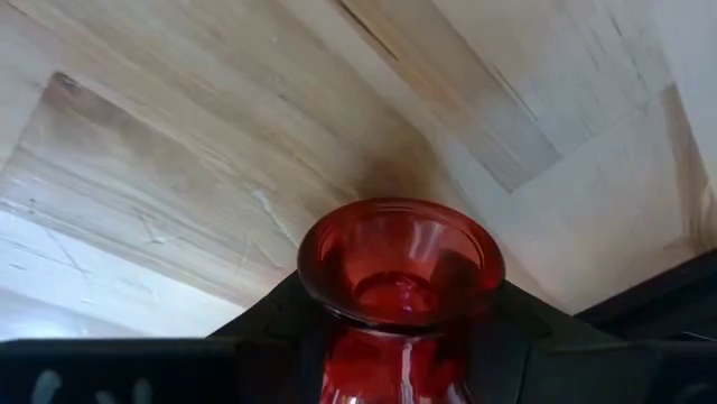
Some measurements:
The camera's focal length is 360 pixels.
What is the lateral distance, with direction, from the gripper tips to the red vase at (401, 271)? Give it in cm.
0.1 centimeters to the right

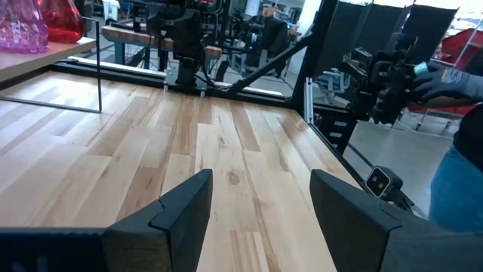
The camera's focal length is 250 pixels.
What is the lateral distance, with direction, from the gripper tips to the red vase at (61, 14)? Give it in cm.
29.0 centimeters to the left

